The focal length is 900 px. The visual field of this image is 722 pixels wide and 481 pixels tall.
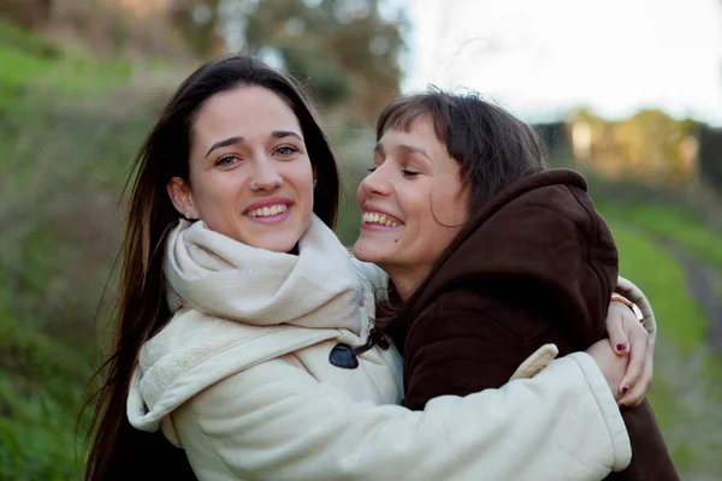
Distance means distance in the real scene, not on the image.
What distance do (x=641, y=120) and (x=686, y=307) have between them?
13948 mm

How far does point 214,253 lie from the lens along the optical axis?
2.48 m

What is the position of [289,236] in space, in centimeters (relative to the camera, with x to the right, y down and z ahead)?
(-21, -1, 266)

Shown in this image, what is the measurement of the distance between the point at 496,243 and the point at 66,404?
12.7ft

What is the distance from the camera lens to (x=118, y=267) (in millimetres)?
6641

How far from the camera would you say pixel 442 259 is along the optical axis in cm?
249

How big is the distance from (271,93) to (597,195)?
2053 cm

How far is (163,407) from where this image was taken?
2264 mm

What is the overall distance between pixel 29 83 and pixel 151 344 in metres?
9.72

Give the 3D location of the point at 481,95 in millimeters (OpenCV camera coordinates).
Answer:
(375, -449, 2785)

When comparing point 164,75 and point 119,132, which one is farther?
point 164,75

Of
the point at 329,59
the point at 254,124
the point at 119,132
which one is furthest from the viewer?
the point at 329,59

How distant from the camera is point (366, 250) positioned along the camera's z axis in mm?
2637

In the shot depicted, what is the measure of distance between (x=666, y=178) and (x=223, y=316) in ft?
71.6

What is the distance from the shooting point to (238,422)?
7.37 feet

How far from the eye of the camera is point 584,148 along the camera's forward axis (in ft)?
80.3

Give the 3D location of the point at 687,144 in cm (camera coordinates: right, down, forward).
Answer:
(859, -252, 2364)

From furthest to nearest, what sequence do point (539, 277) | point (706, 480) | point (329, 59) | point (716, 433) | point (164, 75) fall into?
1. point (329, 59)
2. point (164, 75)
3. point (716, 433)
4. point (706, 480)
5. point (539, 277)

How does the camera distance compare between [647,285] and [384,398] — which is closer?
[384,398]

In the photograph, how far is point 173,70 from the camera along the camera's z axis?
1452 centimetres

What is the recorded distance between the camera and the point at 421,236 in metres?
2.63

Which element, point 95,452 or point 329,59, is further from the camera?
point 329,59

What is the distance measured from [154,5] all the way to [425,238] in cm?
1960
